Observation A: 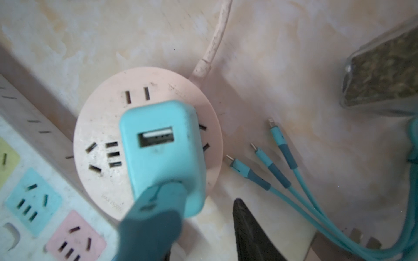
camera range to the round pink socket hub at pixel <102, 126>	9.9 cm
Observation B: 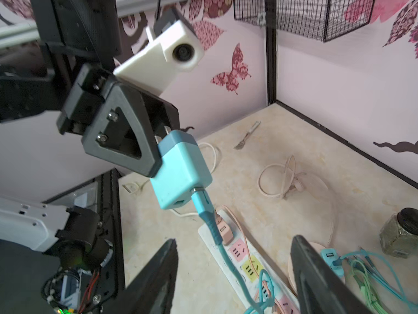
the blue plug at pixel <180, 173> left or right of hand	left
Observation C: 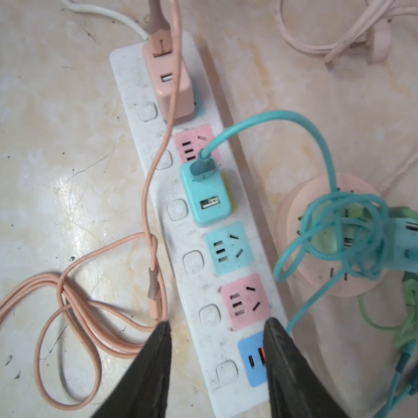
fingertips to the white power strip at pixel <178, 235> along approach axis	9.7 cm
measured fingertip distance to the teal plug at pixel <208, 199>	7.8 cm
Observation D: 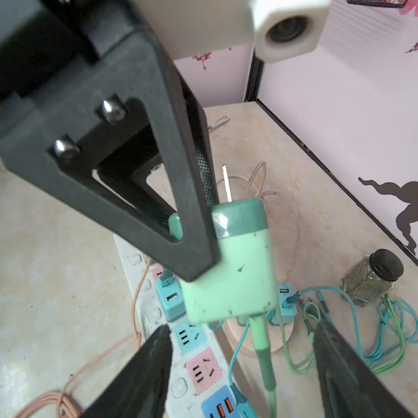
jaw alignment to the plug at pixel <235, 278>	0.2 cm left, 1.8 cm up
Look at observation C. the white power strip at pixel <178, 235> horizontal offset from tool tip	3.0 cm left
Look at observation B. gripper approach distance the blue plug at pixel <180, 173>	4.8 cm
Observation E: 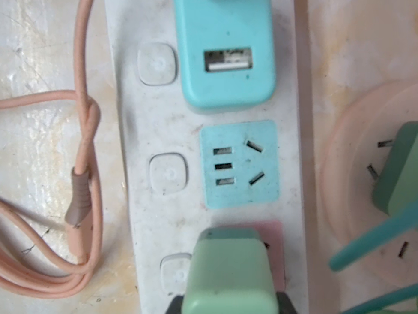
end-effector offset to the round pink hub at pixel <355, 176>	6.0 cm right, 1.5 cm up, 5.1 cm forward
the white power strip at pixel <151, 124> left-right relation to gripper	left
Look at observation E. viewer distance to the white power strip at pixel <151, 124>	11.9 cm
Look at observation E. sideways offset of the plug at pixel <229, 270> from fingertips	0.1 cm right
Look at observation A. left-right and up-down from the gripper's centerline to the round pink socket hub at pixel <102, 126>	6.7 cm left, 4.2 cm up
